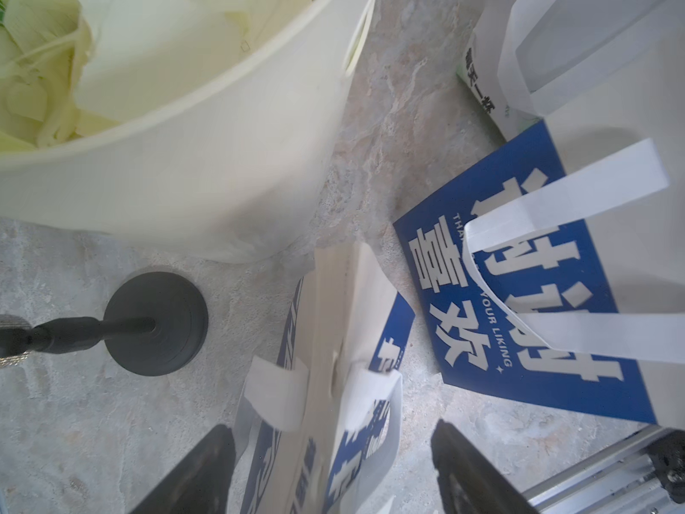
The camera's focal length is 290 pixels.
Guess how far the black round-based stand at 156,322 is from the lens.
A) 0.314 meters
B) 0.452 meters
A)
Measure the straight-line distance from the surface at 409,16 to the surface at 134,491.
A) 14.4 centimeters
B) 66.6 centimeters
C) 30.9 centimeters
B)
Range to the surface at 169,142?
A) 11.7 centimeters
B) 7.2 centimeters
B)
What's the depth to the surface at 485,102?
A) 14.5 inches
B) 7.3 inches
A)
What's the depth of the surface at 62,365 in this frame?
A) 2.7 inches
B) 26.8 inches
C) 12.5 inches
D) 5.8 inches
C)
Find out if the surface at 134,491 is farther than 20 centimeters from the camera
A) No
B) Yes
B)
